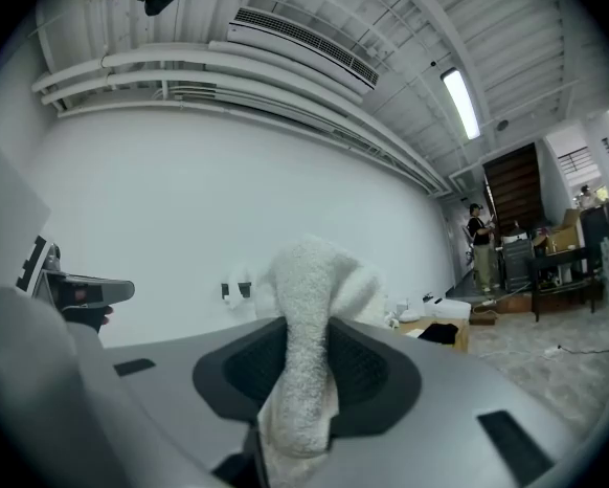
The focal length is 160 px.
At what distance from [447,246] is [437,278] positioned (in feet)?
4.01

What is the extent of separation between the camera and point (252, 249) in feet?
3.36

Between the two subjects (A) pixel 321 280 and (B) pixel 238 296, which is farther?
(B) pixel 238 296

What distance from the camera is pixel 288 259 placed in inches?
4.56

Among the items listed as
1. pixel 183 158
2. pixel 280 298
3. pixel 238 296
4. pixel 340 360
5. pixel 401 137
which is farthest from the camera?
pixel 401 137

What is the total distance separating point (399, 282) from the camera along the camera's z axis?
1705 mm

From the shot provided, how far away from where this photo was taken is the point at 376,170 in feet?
6.47

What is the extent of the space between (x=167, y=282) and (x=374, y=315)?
1.07 m

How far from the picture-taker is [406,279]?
5.884ft

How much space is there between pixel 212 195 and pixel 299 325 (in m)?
1.13

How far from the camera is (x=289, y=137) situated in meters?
1.37

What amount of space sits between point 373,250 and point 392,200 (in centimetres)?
97.1

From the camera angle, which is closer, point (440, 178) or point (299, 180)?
point (299, 180)

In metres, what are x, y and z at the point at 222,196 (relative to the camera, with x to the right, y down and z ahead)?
(-0.565, -0.325, 0.987)

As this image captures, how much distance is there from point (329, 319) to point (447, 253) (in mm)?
4261

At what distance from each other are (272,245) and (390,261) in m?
1.39

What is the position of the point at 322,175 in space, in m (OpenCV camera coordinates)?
(0.178, -0.673, 1.460)

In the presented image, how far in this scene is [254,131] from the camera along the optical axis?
1199 mm

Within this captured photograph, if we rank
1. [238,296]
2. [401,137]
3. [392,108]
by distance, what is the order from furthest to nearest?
[401,137] → [392,108] → [238,296]

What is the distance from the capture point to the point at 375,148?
1.77 metres

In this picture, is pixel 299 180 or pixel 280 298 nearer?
pixel 280 298

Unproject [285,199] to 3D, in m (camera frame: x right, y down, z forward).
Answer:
(-0.154, -0.352, 1.213)

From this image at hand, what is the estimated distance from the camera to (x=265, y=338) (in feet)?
0.25
